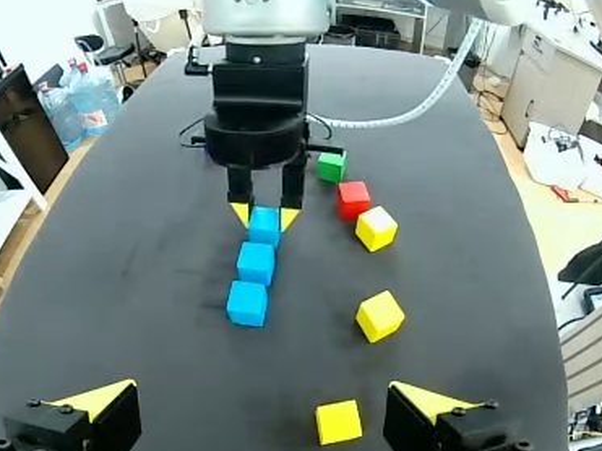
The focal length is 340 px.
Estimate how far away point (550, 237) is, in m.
1.196
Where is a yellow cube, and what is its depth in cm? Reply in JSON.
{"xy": [336, 417], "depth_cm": 23.9}
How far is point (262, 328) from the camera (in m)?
0.318
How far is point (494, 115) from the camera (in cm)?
176.9
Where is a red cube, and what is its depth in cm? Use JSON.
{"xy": [354, 201], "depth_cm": 35.7}
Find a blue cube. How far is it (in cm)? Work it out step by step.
Location: (247, 304)
Endpoints: (244, 325), (250, 283)
Apparent span = √((250 − 244)² + (325 − 283)²) = 42 px
Real span ≈ 3.9 cm
Depth = focal length × real span / apparent span = 340 × 3.9 / 42 = 31.6 cm
